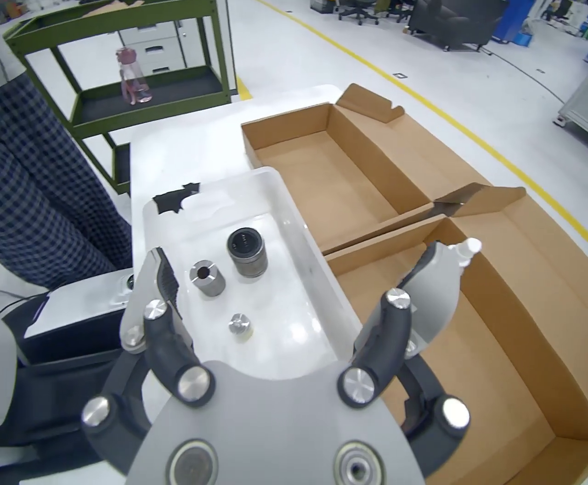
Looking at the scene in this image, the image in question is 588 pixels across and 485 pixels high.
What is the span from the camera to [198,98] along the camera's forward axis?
0.882m

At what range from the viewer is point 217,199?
0.341 meters

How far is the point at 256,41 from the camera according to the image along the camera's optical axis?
252.7 cm

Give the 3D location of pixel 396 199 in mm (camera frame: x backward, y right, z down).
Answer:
(-394, 202, -58)

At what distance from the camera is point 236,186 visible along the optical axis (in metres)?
0.334

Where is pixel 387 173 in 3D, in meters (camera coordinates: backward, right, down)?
(-0.394, 0.187, -0.106)

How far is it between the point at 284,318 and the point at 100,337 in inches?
23.50

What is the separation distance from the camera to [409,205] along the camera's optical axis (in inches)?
14.48

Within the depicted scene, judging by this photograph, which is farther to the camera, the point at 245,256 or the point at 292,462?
the point at 245,256

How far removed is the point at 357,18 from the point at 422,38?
3.259 feet

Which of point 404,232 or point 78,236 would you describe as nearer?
point 404,232

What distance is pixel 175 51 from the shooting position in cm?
147.6

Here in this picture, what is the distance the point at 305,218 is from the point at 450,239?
0.756 feet

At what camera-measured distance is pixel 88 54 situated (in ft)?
7.932

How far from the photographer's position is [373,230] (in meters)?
0.306

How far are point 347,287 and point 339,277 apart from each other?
2.0cm

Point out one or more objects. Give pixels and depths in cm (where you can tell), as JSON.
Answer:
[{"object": "small white bottle", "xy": [467, 248], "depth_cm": 20.6}, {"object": "green cart", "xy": [153, 115]}, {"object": "black-bored linear bearing", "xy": [246, 250]}, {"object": "clear plastic tray", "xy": [275, 183]}, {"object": "small nut", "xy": [241, 326], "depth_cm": 27.0}, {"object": "grey slotted cylinder", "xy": [207, 277], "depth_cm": 29.5}]

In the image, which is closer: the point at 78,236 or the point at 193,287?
the point at 193,287
